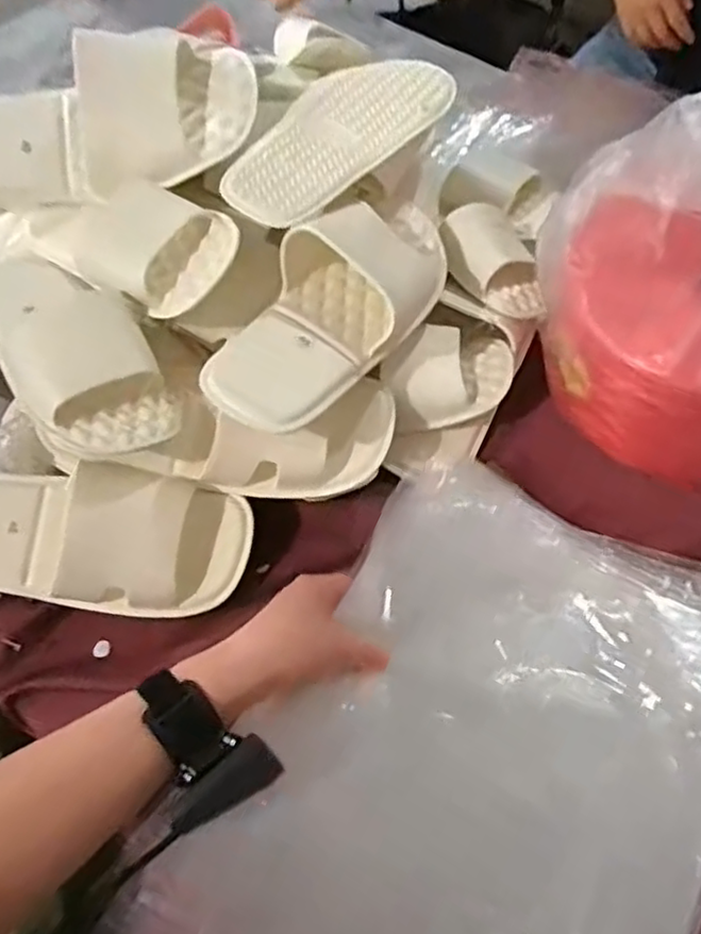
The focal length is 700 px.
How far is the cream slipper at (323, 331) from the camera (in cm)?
54.8
